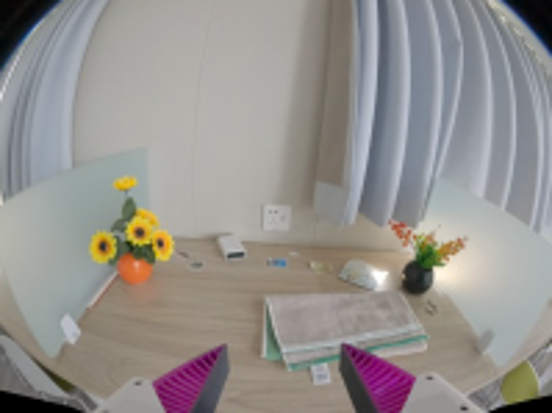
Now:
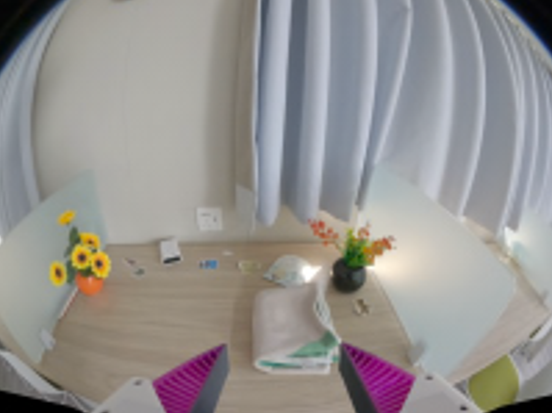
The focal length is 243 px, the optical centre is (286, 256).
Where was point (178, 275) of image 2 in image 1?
[246, 271]
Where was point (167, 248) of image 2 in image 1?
[229, 243]
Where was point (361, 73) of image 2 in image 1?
[432, 95]
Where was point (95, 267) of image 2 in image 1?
[156, 246]
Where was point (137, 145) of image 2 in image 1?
[209, 128]
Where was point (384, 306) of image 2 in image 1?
[448, 307]
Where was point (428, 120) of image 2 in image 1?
[475, 143]
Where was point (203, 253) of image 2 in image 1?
[268, 252]
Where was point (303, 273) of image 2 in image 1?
[374, 275]
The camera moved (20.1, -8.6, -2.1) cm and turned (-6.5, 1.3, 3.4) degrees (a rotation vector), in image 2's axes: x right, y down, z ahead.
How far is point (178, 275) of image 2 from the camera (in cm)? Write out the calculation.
In image 1: (246, 271)
Lens distortion: too large to triangulate
Depth ≈ 68.6 cm
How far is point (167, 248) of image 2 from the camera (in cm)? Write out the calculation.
In image 1: (229, 243)
Lens distortion: too large to triangulate
Depth ≈ 75.5 cm
